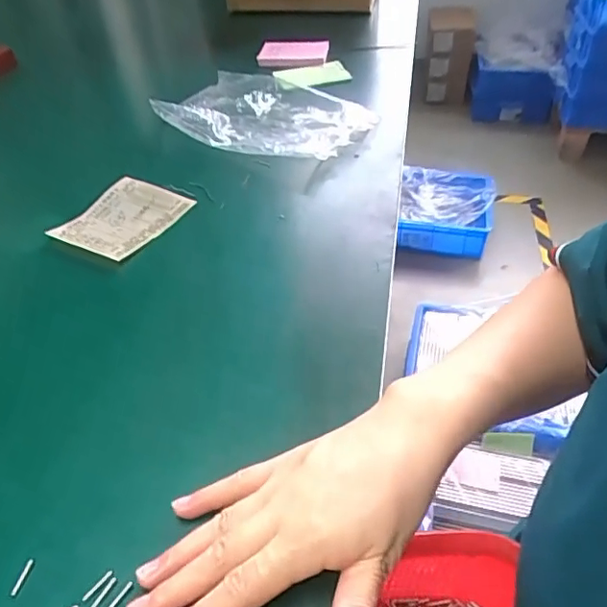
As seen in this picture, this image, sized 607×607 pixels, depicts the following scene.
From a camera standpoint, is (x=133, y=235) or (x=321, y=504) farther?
(x=133, y=235)

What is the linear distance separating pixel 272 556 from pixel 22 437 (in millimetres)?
194

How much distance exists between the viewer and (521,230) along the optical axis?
5.422ft

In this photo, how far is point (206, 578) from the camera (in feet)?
0.848

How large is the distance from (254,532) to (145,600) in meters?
0.060

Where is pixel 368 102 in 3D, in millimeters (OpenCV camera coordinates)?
(96, -299, 809)

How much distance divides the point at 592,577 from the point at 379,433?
0.107 metres

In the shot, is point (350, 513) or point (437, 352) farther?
point (437, 352)

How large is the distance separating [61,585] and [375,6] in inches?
38.80

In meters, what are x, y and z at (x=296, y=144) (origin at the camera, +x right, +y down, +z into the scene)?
(-0.008, -0.170, 0.583)

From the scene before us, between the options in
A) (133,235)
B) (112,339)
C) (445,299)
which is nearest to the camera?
(112,339)

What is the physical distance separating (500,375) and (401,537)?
10.5cm

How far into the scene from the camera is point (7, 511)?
12.15 inches

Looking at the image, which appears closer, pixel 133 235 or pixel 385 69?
pixel 133 235

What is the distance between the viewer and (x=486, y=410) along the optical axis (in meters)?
0.297

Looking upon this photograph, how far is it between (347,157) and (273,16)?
529mm

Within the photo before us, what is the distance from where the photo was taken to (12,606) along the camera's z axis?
271 mm

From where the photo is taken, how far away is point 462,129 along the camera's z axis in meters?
2.540

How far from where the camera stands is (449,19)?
2351mm

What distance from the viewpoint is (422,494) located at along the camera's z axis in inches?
10.63

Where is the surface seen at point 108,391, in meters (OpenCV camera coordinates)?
(-0.133, 0.060, 0.371)

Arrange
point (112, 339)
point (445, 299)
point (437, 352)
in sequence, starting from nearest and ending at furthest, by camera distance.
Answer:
point (112, 339) → point (437, 352) → point (445, 299)

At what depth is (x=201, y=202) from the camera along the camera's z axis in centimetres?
53.7
